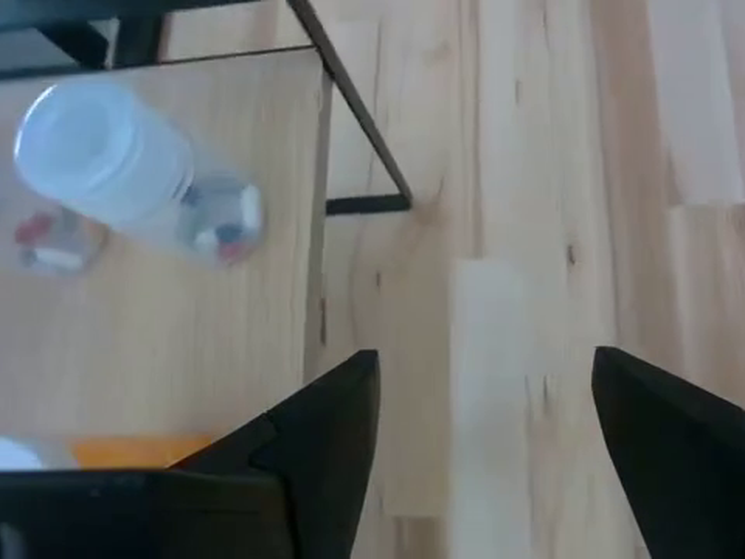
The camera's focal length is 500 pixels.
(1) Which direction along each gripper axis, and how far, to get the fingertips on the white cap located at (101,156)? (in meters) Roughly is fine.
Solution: 0.09 meters to the left, 0.04 meters up and 0.02 meters forward.
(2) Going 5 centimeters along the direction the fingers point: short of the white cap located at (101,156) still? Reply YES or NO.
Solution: NO.
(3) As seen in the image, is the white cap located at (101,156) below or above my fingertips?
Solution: Above.
